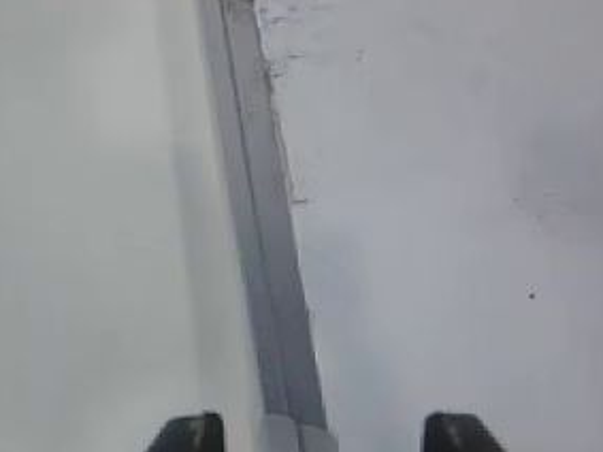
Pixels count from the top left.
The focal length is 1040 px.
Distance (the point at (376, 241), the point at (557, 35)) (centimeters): 10.0
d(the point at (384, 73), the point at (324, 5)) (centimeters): 3.3
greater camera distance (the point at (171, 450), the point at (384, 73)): point at (384, 73)
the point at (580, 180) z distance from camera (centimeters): 33.1
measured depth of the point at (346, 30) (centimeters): 35.2
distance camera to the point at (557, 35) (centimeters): 35.4
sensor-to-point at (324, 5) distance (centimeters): 35.6
